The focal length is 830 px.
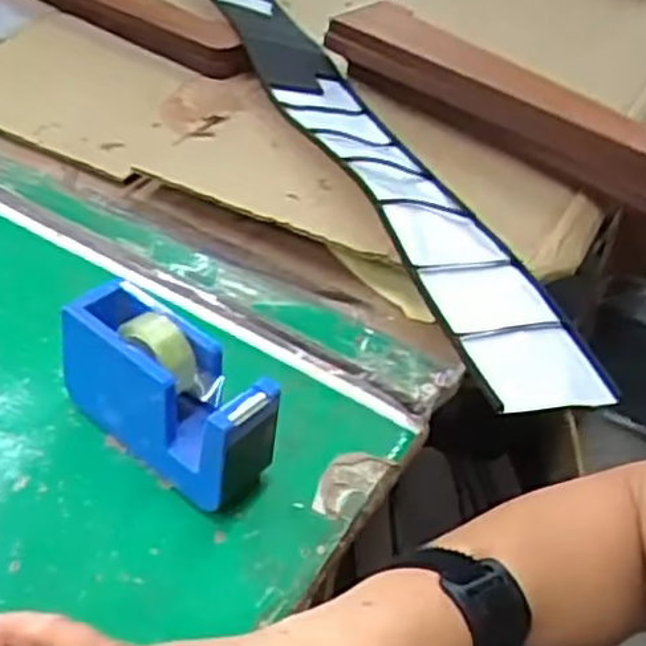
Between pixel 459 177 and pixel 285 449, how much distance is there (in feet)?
1.074

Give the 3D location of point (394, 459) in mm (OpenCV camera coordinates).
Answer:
(44, 84, 506)

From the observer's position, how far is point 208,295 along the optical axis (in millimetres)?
590

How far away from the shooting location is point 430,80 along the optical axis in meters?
0.743

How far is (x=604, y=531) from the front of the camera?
0.398 metres

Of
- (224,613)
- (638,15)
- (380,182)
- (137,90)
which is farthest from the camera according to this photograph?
(638,15)

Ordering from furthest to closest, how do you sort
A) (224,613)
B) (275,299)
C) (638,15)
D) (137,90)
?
(638,15), (137,90), (275,299), (224,613)

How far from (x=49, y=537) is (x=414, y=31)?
0.554 metres

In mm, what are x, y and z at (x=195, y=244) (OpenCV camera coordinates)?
(-98, -60, 632)

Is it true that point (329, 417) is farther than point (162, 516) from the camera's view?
Yes

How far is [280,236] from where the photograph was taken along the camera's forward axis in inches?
24.69

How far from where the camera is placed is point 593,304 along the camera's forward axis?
141.5 centimetres

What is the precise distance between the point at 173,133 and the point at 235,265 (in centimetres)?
17.4

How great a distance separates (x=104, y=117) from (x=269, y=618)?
1.622ft

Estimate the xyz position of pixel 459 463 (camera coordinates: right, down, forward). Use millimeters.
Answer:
(190, 196, 1158)

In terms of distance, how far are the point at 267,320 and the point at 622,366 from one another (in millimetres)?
1025

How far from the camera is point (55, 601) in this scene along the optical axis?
0.405 m

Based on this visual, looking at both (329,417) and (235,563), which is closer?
(235,563)

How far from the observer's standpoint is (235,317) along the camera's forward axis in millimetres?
578

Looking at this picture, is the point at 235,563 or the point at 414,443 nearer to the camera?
the point at 235,563

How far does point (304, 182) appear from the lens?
2.205 feet

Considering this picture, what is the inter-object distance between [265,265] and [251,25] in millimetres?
318

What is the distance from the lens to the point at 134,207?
2.155ft
